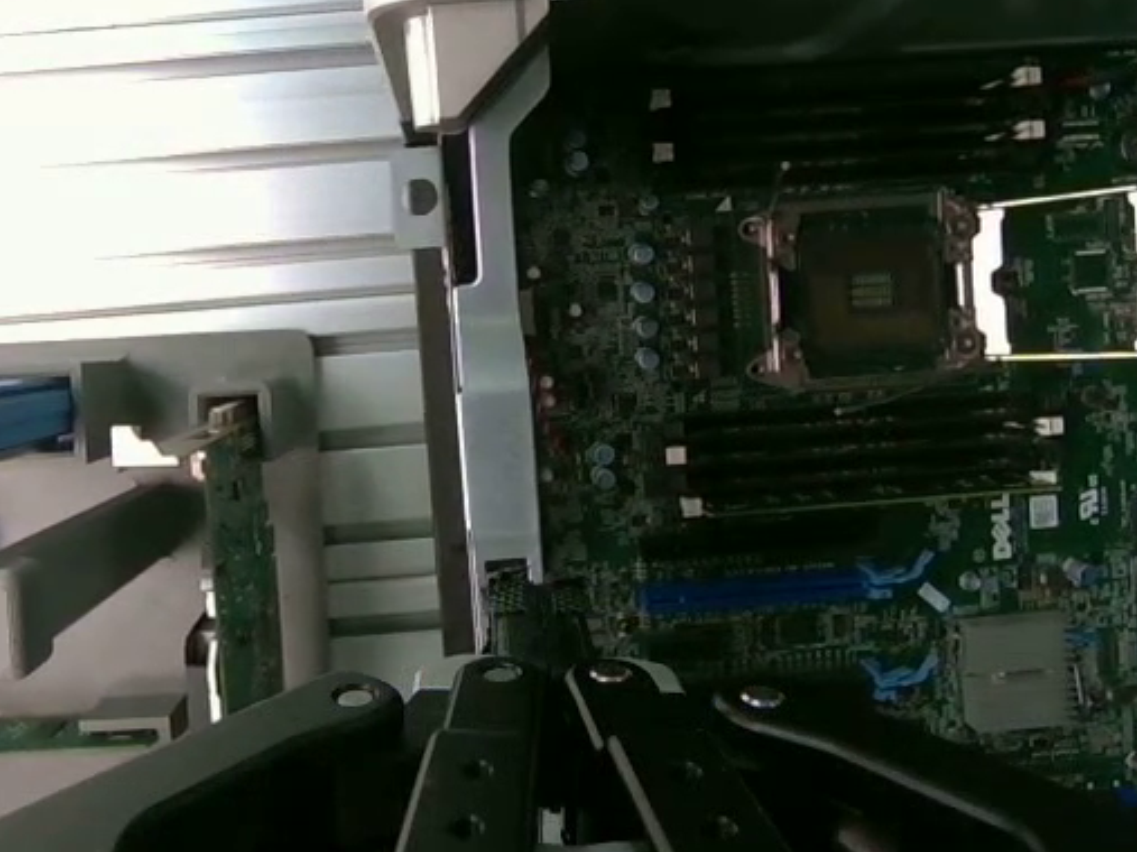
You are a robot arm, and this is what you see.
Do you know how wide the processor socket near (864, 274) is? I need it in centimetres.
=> Maybe 8.1 centimetres.
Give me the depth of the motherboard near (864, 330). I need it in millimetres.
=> About 351 millimetres from the camera.
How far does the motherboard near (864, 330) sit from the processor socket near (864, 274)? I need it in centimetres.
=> 2.2 centimetres
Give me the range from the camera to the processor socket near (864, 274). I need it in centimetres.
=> Estimated at 35.0 centimetres.
